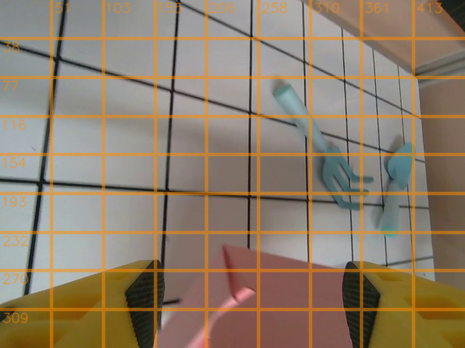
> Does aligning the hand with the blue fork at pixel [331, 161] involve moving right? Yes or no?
Yes
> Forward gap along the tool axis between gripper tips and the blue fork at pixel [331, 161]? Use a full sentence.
Depth-wise, along the approach, the blue fork at pixel [331, 161] lies in front of the fingers by 13.0 inches.
